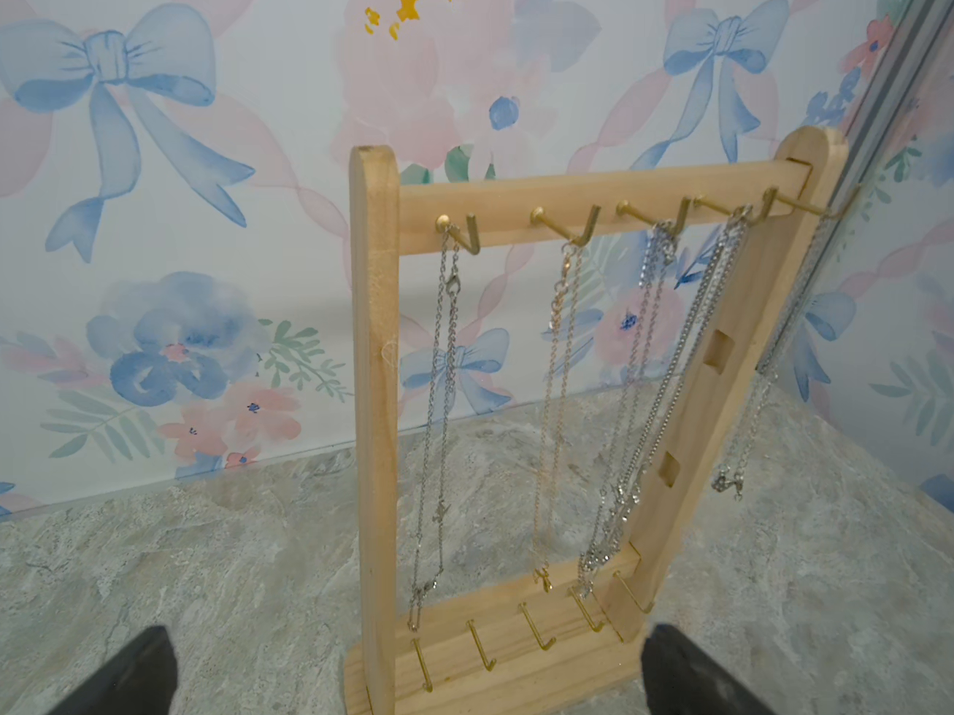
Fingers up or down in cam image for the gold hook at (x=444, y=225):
up
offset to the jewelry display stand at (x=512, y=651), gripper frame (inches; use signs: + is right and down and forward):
3.2, 11.0, 7.5
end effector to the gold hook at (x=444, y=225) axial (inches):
4.8
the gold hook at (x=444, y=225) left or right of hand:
right
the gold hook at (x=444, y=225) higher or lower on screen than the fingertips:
higher
